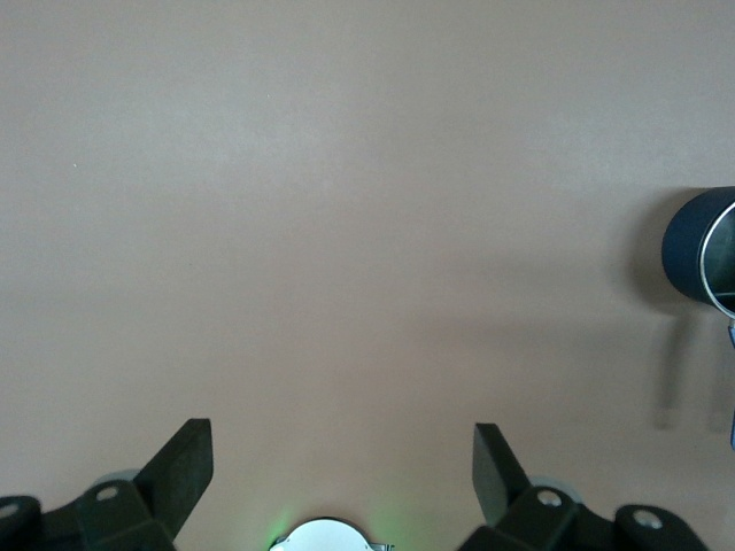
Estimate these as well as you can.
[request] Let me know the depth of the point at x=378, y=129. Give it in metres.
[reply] 0.593 metres.
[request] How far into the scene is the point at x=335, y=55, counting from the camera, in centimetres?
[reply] 57.7 centimetres.
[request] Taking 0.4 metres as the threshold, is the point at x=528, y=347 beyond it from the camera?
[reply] Yes.
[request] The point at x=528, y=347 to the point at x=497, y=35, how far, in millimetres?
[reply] 425 millimetres.
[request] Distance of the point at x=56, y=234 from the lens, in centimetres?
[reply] 63.2 centimetres.
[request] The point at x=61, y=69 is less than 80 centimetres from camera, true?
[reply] Yes.
